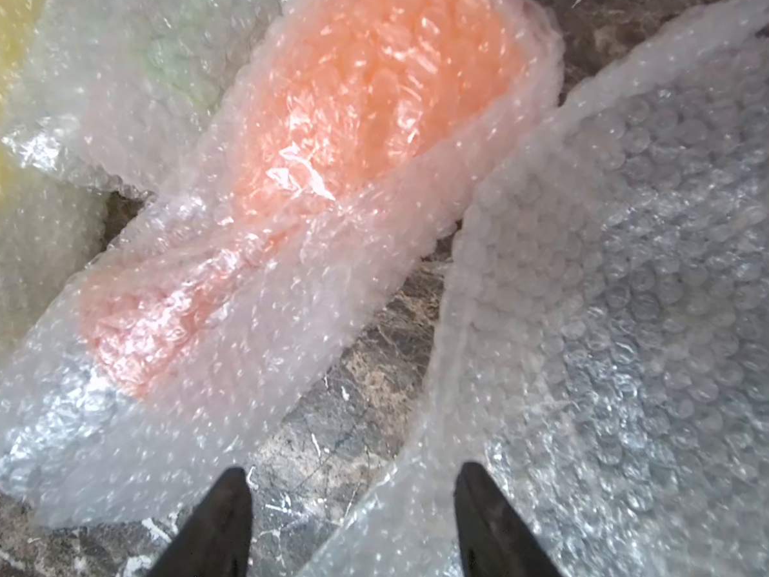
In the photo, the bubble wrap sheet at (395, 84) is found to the right of the gripper.
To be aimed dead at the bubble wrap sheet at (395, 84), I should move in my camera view up.
